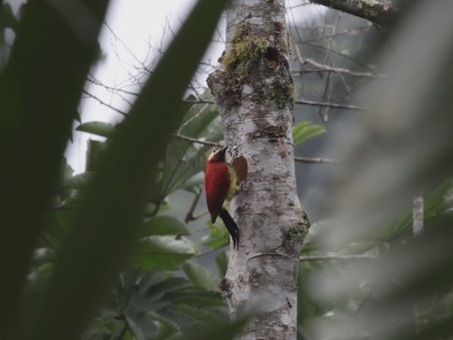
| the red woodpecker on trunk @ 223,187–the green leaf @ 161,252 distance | 68.4 cm |
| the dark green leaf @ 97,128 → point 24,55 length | 190.1 cm |
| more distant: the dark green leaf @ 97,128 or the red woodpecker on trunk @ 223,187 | the dark green leaf |
